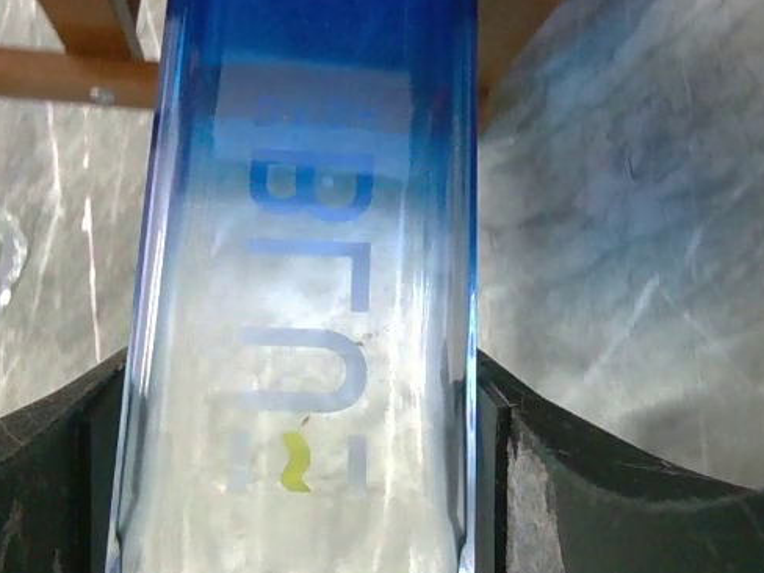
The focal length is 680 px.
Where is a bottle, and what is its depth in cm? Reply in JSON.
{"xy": [315, 221], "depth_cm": 12.3}
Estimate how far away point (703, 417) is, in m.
0.154
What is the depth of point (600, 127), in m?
0.184
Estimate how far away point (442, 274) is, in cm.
12.1
